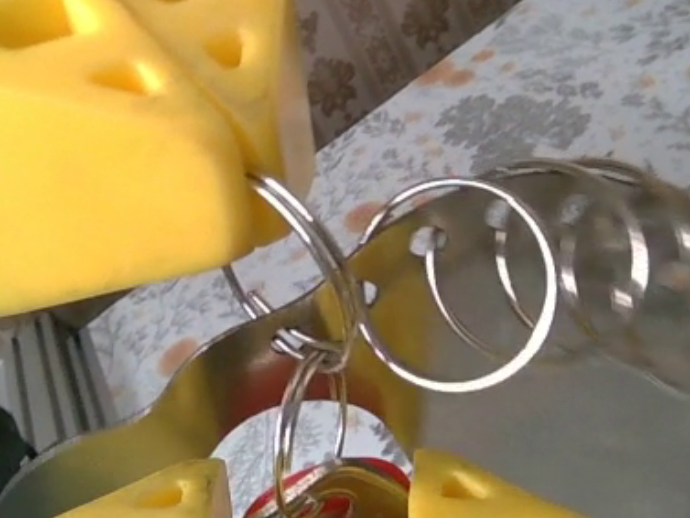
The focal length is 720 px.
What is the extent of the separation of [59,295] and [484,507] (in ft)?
0.170

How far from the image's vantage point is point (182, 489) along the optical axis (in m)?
0.082

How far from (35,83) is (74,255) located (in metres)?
0.019

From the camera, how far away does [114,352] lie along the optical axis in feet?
2.170

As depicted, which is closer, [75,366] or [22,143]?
[22,143]

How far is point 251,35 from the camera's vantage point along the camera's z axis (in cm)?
7.8

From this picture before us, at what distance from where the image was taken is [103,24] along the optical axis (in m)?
0.073

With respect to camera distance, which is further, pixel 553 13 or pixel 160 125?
pixel 553 13

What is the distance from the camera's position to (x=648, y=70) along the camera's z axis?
0.611 metres

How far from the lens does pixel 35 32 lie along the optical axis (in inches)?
3.00

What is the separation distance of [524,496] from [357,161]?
0.641 m

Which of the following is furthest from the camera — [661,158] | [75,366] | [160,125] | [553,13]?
[553,13]

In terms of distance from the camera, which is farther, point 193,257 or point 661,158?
point 661,158

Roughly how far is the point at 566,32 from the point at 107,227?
28.23 inches

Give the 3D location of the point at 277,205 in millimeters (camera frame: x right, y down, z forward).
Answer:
(-7, -6, 74)

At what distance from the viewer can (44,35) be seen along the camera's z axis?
0.077m

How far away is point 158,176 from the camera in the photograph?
0.069m

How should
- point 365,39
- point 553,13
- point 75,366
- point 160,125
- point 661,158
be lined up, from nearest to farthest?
point 160,125 → point 661,158 → point 75,366 → point 553,13 → point 365,39

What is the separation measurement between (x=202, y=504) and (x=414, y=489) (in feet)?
0.078

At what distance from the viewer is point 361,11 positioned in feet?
2.614

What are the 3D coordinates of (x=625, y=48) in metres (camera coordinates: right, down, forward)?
(0.251, -0.189, 0.649)

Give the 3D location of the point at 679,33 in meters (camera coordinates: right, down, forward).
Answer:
(0.291, -0.196, 0.630)

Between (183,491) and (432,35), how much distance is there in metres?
0.836
